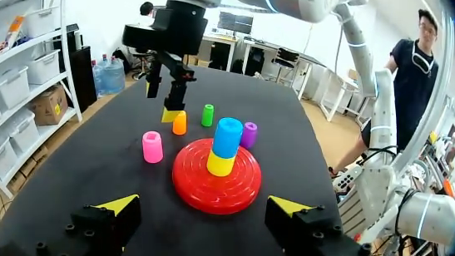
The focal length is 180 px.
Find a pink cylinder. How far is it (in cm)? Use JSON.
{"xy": [153, 149], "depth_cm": 32.6}
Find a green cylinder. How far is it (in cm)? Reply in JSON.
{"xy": [208, 111], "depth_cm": 44.2}
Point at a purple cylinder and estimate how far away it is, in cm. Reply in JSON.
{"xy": [250, 128], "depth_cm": 38.4}
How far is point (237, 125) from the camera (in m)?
0.263
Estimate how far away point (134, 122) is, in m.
0.442
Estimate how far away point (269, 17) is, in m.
2.351
